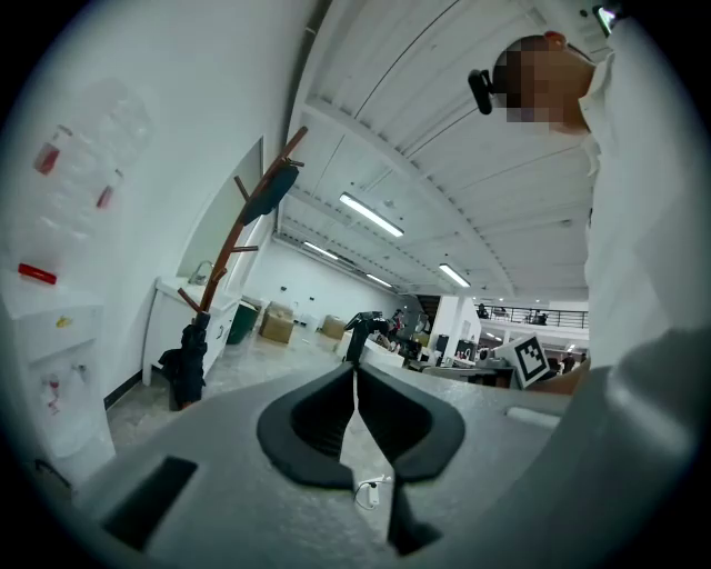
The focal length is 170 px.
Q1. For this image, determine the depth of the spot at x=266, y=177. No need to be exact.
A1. Looks like 49 centimetres.

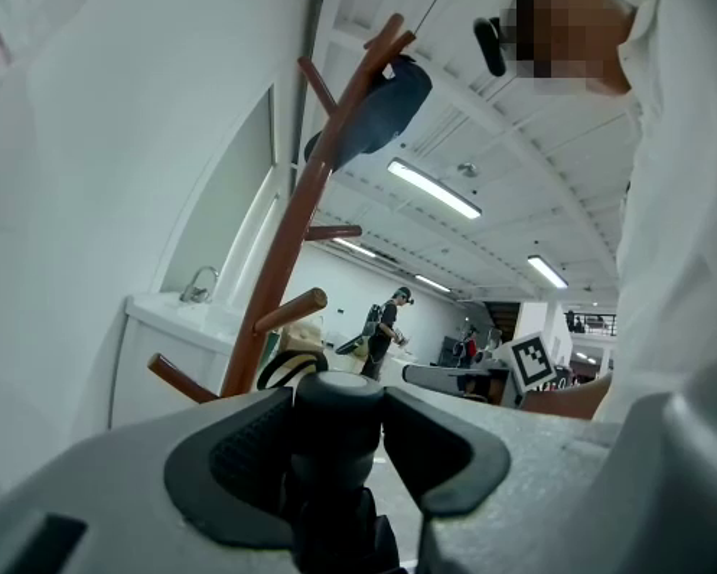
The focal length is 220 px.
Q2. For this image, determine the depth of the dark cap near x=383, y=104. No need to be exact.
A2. Looks like 21 centimetres.

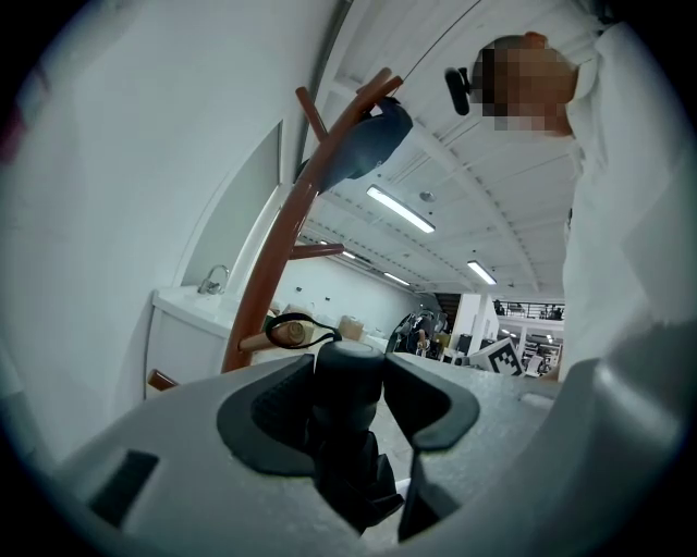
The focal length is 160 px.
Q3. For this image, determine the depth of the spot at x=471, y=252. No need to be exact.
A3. Looks like 299 centimetres.

